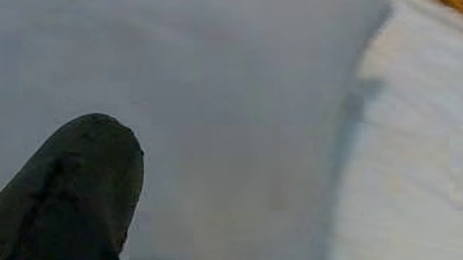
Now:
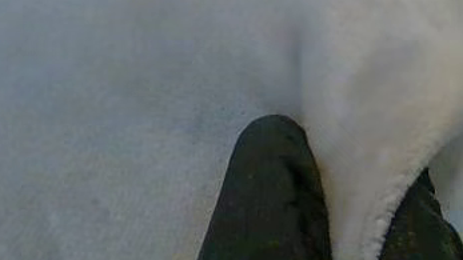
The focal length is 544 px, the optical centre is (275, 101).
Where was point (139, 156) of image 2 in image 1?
out of view
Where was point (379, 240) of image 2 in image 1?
out of view
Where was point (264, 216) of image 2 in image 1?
on the gripper
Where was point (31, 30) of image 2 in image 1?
out of view
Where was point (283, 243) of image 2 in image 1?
on the gripper
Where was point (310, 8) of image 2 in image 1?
out of view
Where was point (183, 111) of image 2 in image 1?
out of view
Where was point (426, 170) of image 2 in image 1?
on the gripper
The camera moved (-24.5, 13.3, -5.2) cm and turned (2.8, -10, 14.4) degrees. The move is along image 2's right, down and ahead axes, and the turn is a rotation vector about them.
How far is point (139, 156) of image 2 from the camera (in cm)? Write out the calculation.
In image 1: out of view, so can't triangulate
Estimated depth ≈ 10.0 cm
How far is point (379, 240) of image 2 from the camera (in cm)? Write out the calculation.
In image 1: out of view, so can't triangulate
Estimated depth ≈ 6.5 cm
